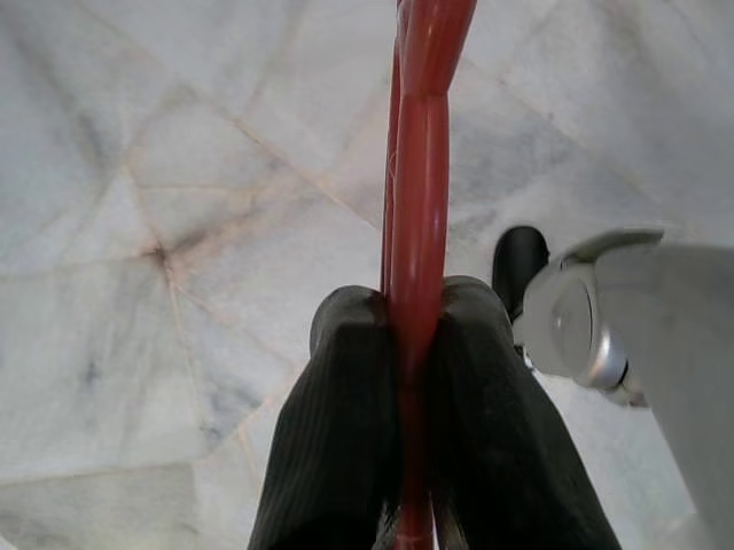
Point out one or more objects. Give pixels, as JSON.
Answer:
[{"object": "red hanger", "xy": [420, 173]}]

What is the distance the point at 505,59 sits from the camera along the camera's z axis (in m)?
0.589

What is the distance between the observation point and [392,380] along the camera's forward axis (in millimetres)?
64

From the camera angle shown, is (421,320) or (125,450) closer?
(421,320)

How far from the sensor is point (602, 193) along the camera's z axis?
0.591 metres

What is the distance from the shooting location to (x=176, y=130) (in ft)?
2.094

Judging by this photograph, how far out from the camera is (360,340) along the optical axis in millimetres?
68

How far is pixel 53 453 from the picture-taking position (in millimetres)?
702

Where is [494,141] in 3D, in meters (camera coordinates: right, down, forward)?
(0.162, -0.174, 0.597)

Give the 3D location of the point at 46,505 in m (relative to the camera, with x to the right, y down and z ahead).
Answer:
(-0.496, 0.353, 0.707)

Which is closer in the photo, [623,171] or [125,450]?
[623,171]

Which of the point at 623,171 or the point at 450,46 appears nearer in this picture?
the point at 450,46

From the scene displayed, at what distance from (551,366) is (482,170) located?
1.116ft

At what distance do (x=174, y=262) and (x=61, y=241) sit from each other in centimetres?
18.0

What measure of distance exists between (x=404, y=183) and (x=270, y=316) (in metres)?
0.591

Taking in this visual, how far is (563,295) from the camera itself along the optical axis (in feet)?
1.018

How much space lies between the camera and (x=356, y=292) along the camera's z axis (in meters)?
0.086

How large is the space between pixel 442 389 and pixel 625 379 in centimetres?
24.2
